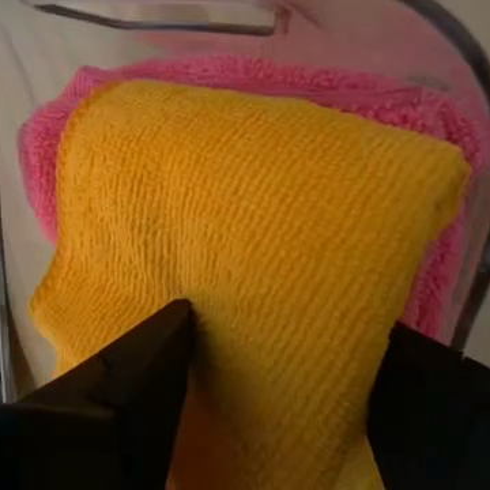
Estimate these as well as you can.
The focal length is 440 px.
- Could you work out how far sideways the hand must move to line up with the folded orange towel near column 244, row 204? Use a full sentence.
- Seen from the wrist camera, the folded orange towel near column 244, row 204 is offset from the fingertips by 8 mm left.
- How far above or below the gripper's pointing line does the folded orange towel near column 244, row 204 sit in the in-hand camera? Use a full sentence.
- In the tool frame, the folded orange towel near column 244, row 204's up/down displacement from the approach line is 32 mm up.
